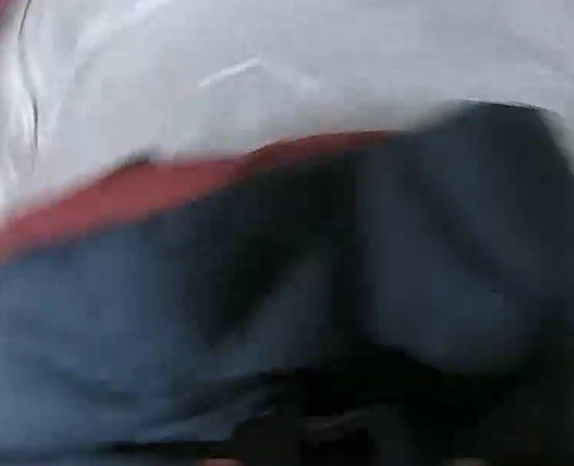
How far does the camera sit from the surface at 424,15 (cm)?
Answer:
18.2 cm.
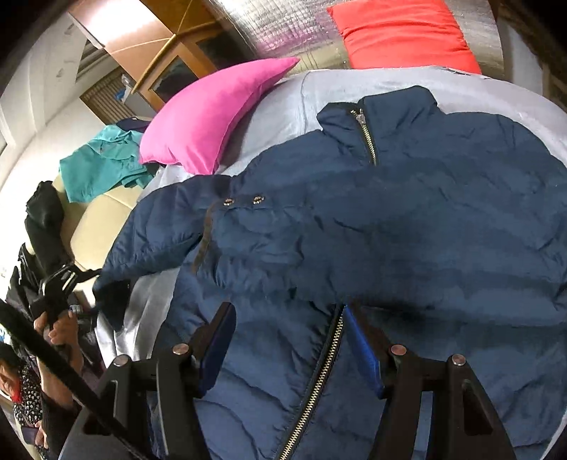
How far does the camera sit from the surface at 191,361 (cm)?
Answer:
7.0 cm.
